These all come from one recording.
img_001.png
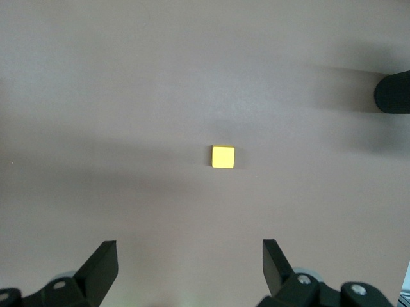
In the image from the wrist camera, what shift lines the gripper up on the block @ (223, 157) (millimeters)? 54 millimeters right / 3 millimeters up
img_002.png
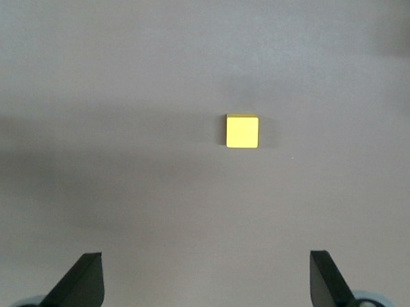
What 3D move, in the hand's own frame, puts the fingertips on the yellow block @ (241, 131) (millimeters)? 34 millimeters right / 10 millimeters up / 407 millimeters forward
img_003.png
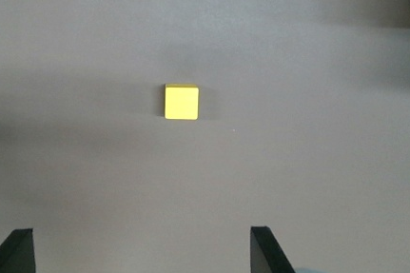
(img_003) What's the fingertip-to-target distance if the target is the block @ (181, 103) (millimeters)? 408 millimeters
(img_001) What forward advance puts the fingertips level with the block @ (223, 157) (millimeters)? 423 millimeters
